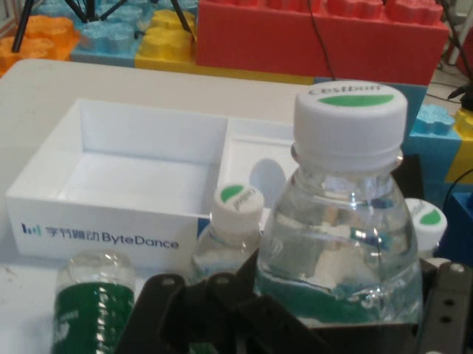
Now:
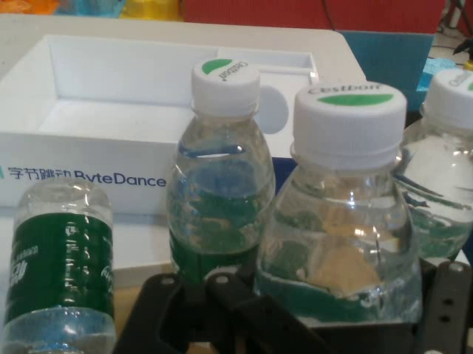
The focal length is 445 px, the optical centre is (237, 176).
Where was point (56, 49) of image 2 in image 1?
[85, 111]
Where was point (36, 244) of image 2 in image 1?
[77, 308]
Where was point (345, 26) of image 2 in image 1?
[344, 76]
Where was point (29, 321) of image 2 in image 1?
out of view
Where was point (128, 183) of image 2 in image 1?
[146, 244]
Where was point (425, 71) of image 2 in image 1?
[418, 117]
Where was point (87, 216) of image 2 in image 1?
[115, 284]
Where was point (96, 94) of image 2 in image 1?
[117, 149]
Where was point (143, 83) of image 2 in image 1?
[160, 142]
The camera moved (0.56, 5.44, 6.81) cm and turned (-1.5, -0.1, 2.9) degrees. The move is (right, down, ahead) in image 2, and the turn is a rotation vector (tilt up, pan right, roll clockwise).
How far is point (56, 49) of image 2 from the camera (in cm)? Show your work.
In image 1: (85, 111)
Lens distortion: small
With the camera's turn undone = (85, 111) rotated by (1.5, 0.1, -2.9) degrees = (82, 107)
Disparity in y = 107 - 49 = 58 px
Pixels from centre = 107 - 176 = -69 px
Depth = (focal length * move down - pixels from centre * move ahead) / disparity = (445 * 5.44 - (-69) * 6.81) / 58 = (2420.8 - (-469.89)) / 58 = 2890.69 / 58 = 49.8 cm
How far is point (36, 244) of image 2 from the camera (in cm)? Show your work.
In image 1: (77, 308)
Lens distortion: small
With the camera's turn undone = (77, 308) rotated by (1.5, 0.1, -2.9) degrees = (86, 303)
Disparity in y = 303 - 244 = 59 px
Pixels from centre = 303 - 176 = 127 px
Depth = (focal length * move down - pixels from centre * move ahead) / disparity = (445 * 5.44 - 127 * 6.81) / 59 = (2420.8 - 864.87) / 59 = 1555.93 / 59 = 26.4 cm
